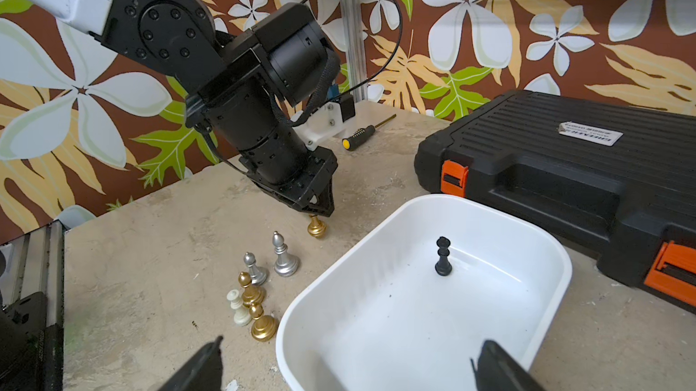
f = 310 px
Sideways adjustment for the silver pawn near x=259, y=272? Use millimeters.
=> I'd say 109 mm left.
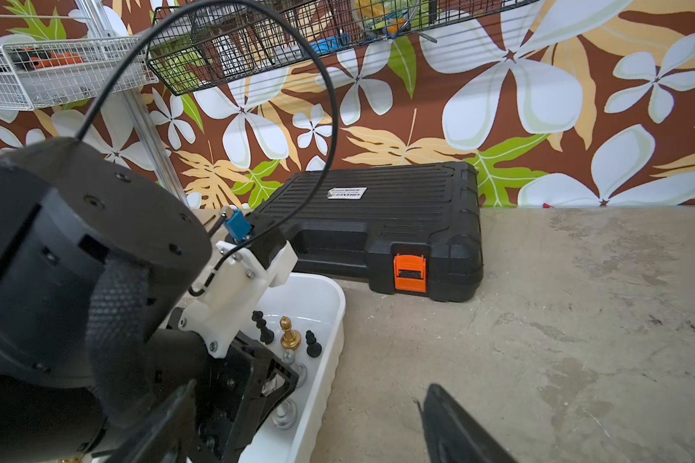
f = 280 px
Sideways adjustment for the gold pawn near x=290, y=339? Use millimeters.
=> I'd say 21 mm left.
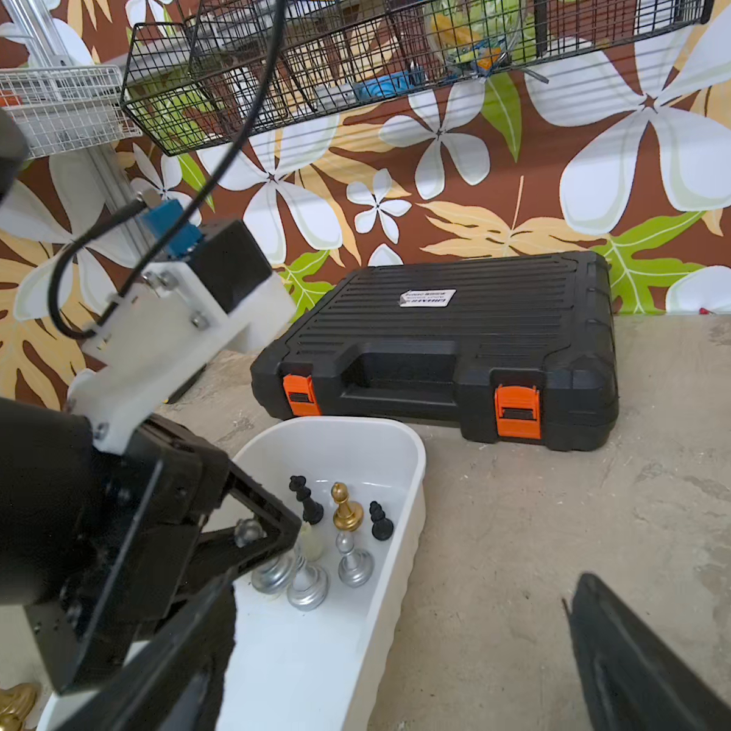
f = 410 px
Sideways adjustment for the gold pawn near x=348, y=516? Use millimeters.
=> I'd say 44 mm left.
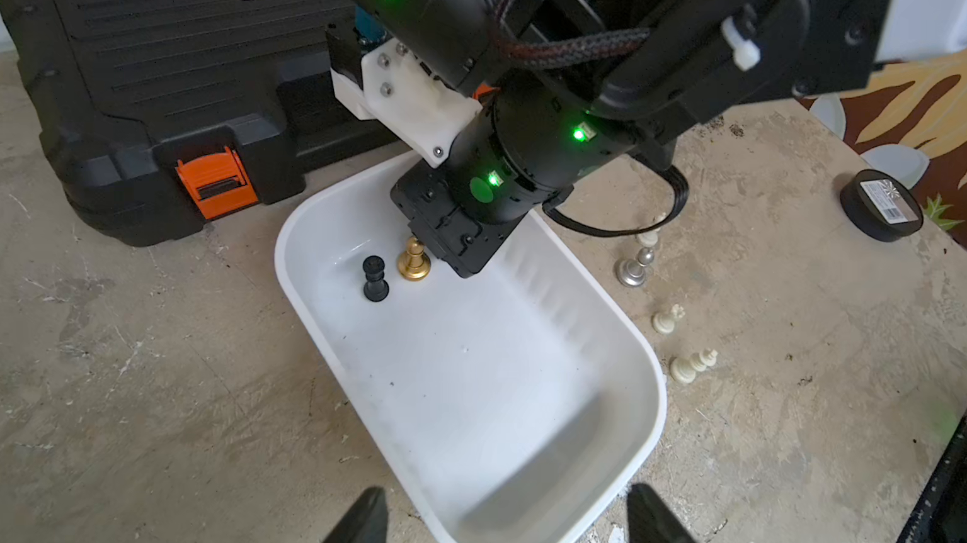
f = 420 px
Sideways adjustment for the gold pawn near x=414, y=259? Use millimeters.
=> I'd say 74 mm left.
